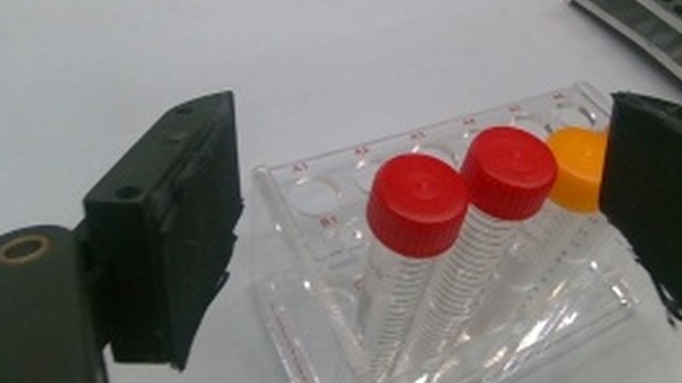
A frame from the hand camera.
narrower than 0.8 centimeters, one of the red caps?
No.

